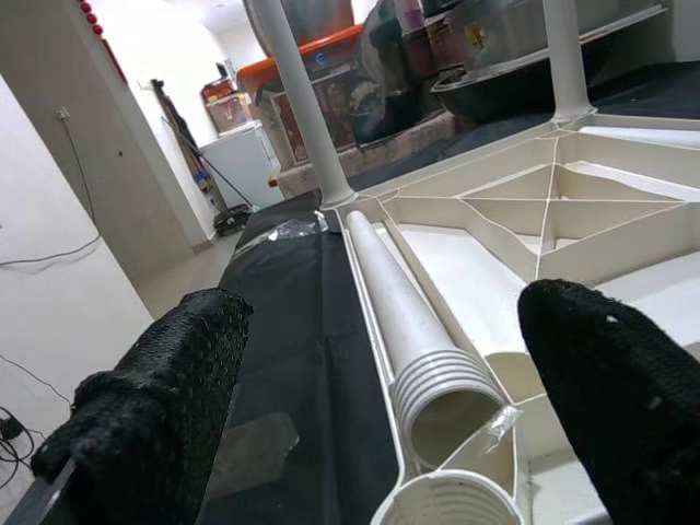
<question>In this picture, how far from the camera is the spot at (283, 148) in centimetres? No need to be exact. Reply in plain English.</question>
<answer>Approximately 121 cm.</answer>
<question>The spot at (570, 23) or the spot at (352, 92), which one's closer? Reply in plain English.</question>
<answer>The spot at (570, 23) is nearer.</answer>
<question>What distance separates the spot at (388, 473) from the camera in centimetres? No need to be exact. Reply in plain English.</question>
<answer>Roughly 22 cm from the viewpoint.</answer>
